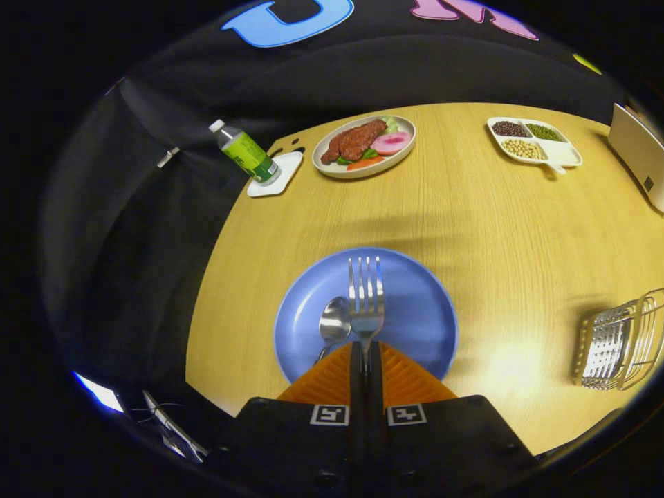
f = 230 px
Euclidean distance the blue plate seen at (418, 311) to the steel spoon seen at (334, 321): 9 cm
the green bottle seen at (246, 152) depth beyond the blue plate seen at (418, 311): 20 cm
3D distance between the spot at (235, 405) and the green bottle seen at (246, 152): 53 cm
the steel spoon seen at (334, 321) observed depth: 24 cm
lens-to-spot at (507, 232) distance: 21 cm
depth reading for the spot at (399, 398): 7 cm
